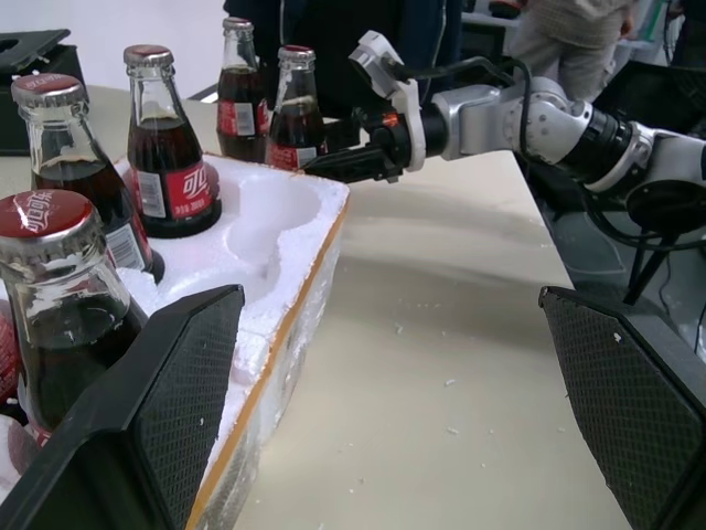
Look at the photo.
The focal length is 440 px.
- Say which is nearer to the lens: the surface at (600, 368) or the surface at (431, 462).
- The surface at (600, 368)
- Tell me the distance from the camera to the surface at (485, 135). I need it in centimetres. A rough figure will do.
- 39 cm
- what depth is the surface at (594, 299) at
I need it in centimetres. A rough figure will do.
- 8 cm
- Verify: the surface at (248, 385) has smaller depth from the camera than the surface at (478, 510).
- Yes
- Quick one: depth of the surface at (591, 188) (centimetres)? A rough figure will do.
- 39 cm
